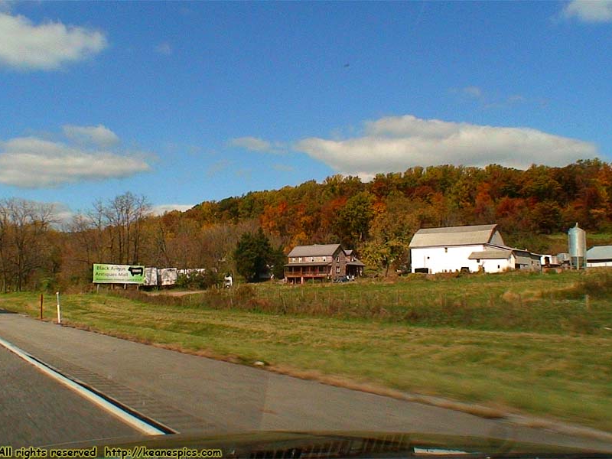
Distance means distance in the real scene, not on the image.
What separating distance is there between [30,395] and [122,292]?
48.5m

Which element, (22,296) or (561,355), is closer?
(561,355)

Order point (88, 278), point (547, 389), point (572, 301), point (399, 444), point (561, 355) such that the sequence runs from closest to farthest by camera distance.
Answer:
point (399, 444) < point (547, 389) < point (561, 355) < point (572, 301) < point (88, 278)

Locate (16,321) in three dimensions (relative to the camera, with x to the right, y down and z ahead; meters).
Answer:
(-14.07, 4.49, 31.44)

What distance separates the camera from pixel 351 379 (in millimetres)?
11635

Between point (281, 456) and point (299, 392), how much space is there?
18.6 feet

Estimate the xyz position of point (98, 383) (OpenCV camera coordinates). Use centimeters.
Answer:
(-365, 271, 1134)

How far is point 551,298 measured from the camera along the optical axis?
31978mm

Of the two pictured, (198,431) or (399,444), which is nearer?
(399,444)

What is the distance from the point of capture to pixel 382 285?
61.8m

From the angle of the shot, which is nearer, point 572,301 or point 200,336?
point 200,336

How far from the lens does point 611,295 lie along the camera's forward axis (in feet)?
99.8

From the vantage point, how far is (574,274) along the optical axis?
59045 mm

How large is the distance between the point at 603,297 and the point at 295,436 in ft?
95.9

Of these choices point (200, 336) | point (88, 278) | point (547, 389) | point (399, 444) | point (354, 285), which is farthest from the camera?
point (88, 278)

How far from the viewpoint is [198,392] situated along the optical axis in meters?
10.3

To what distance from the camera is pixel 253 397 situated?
9734 mm

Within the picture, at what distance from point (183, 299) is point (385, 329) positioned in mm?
25678

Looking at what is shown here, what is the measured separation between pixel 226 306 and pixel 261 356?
973 inches

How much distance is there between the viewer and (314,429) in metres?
7.38

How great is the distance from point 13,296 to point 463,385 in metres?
70.7

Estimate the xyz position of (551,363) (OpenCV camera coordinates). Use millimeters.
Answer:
(5454, 2979, 14134)

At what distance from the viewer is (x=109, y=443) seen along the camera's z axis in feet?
18.0
